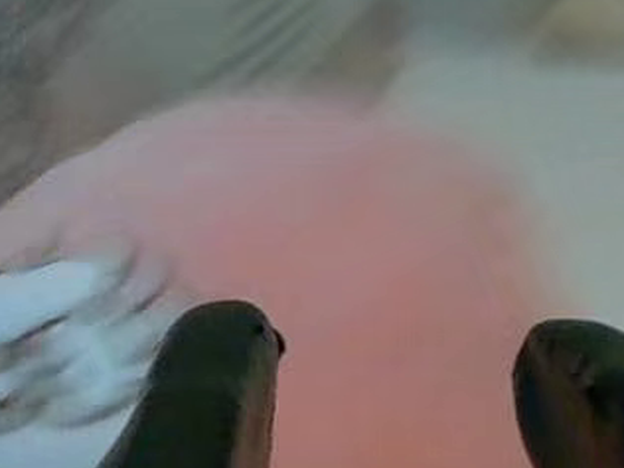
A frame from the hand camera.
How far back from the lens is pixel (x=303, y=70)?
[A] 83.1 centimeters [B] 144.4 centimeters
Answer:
A
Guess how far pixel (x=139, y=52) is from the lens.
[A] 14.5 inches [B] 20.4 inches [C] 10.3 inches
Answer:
B
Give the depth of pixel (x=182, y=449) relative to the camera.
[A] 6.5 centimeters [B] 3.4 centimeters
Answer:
A
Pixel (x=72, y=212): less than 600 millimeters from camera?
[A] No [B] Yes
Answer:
B
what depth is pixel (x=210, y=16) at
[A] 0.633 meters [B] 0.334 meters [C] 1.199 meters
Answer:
A
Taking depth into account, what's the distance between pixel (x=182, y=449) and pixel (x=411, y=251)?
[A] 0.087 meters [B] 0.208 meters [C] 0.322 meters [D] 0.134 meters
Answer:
B
